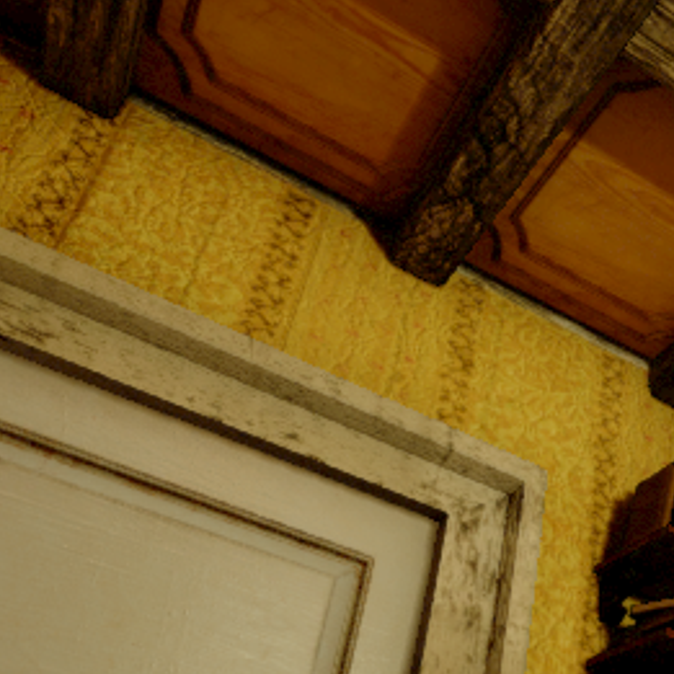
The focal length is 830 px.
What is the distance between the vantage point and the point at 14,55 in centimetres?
212

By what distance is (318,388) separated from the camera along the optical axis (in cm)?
185

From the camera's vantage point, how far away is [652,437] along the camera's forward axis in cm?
223

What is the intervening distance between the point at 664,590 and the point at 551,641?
36 cm

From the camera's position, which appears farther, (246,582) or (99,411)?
(99,411)

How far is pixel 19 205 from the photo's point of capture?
1904 millimetres

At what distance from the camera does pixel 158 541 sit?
164 cm

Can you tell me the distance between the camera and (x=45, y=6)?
211 centimetres

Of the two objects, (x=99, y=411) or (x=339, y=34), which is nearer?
(x=99, y=411)

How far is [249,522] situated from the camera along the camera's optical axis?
1.74m

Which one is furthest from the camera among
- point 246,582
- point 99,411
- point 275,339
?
point 275,339

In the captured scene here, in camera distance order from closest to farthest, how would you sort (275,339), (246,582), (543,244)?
(246,582)
(275,339)
(543,244)

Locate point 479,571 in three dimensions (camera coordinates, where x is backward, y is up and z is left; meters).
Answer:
(-1.78, -0.53, -0.32)

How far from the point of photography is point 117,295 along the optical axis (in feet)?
5.90

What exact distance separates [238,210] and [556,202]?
77cm

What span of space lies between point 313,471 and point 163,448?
32 centimetres

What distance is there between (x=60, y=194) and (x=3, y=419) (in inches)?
20.7

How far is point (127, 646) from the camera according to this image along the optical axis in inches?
59.0

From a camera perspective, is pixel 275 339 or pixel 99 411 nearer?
pixel 99 411

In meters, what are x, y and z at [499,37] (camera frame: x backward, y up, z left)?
(-1.85, 0.60, -0.35)

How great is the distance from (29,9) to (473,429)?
4.39 feet

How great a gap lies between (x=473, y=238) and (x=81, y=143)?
0.90 meters

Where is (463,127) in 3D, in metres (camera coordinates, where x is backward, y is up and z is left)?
(-1.98, 0.45, -0.30)
